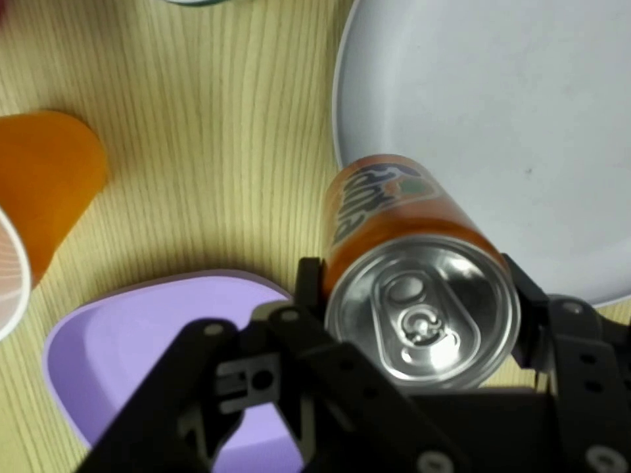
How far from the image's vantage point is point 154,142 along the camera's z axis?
0.280m

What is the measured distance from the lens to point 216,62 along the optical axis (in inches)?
10.28

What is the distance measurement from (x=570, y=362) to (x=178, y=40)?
24.0 cm

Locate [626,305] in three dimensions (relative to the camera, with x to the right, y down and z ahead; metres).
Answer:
(0.205, 0.046, 0.320)

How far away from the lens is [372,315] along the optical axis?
5.49 inches

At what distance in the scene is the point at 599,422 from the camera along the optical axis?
79mm

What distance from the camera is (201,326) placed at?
0.116 m

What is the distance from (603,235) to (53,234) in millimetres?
305

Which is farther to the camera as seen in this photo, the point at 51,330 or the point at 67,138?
the point at 51,330

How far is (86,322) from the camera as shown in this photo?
0.330 m

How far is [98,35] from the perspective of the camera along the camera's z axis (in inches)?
10.04

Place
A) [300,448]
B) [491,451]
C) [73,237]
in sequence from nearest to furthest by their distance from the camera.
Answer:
[491,451] < [300,448] < [73,237]

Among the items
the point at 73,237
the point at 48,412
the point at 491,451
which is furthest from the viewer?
the point at 48,412

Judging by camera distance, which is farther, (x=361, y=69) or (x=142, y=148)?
(x=142, y=148)

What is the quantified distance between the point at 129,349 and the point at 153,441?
282mm

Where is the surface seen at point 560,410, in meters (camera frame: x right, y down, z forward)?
(0.042, 0.030, 0.083)

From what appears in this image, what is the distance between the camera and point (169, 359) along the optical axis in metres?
0.106

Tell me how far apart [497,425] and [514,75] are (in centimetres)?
22.2

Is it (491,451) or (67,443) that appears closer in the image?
(491,451)

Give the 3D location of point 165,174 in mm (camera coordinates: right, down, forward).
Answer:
(-90, -37, 288)

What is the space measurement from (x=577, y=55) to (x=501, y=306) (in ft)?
0.614

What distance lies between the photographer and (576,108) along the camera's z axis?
26.6cm

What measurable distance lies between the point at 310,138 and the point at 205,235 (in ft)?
0.300
